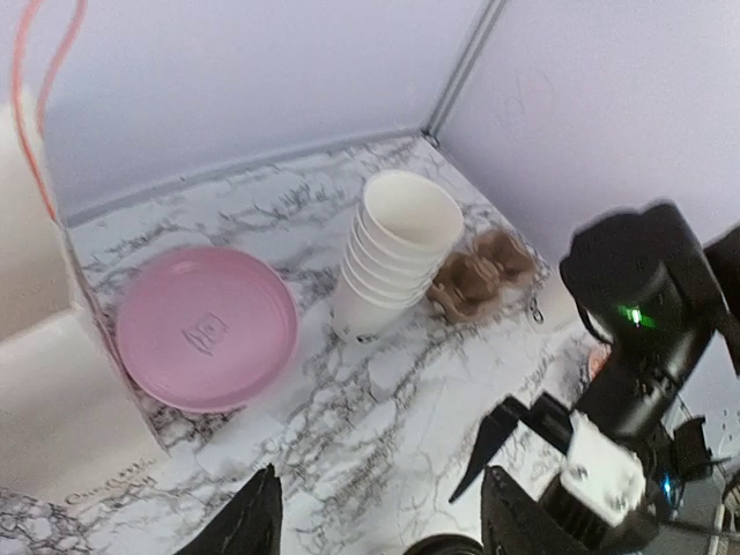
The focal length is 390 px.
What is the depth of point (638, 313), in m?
0.150
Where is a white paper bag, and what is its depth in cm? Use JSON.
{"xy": [78, 439], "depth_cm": 16.5}
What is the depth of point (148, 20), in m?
0.314
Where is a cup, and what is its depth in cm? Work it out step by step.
Location: (409, 214)
Edges: (363, 193), (457, 240)
Size in the image = √((457 − 363)² + (240 − 193)²) = 105 px
Real size ≈ 8.6 cm
Depth = focal length × real size ÷ size in the image = 390 × 8.6 ÷ 105 = 31.9 cm
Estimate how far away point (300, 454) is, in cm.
35.8
